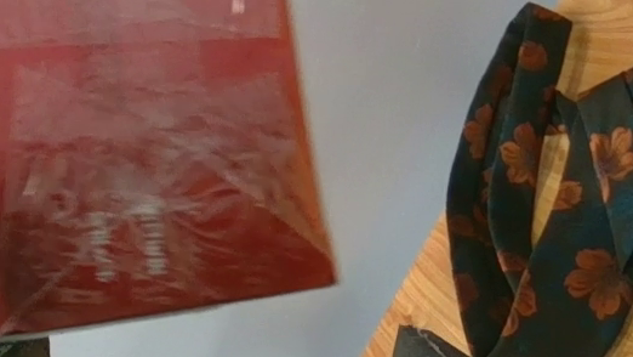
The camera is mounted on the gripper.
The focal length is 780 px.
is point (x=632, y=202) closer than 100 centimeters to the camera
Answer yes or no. Yes.
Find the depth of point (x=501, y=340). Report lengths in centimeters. Approximately 45.2 centimeters.
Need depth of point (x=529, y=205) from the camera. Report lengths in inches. Approximately 22.4 inches.
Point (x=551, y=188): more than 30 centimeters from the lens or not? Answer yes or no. Yes.
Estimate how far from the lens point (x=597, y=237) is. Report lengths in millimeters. Approximately 476 millimeters.
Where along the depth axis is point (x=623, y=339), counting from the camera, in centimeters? Approximately 45.0 centimeters.
